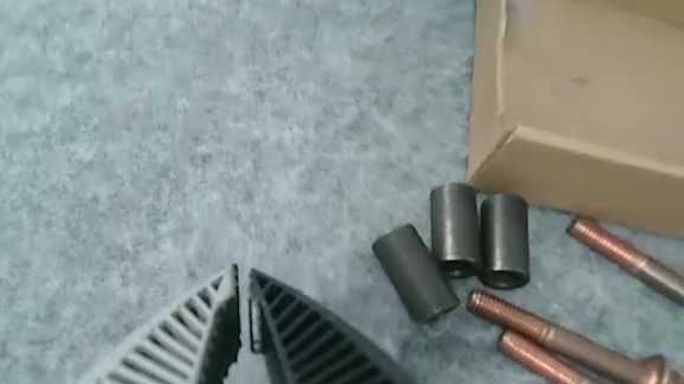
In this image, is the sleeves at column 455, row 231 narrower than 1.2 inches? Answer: Yes
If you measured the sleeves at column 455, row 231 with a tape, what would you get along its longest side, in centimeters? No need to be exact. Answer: About 3 centimeters
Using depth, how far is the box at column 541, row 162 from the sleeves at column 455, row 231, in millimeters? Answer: About 40 millimeters
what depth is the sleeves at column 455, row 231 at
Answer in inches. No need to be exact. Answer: About 7 inches
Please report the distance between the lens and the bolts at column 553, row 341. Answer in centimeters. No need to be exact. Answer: About 18 centimeters
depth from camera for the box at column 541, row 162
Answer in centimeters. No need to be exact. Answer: About 19 centimeters
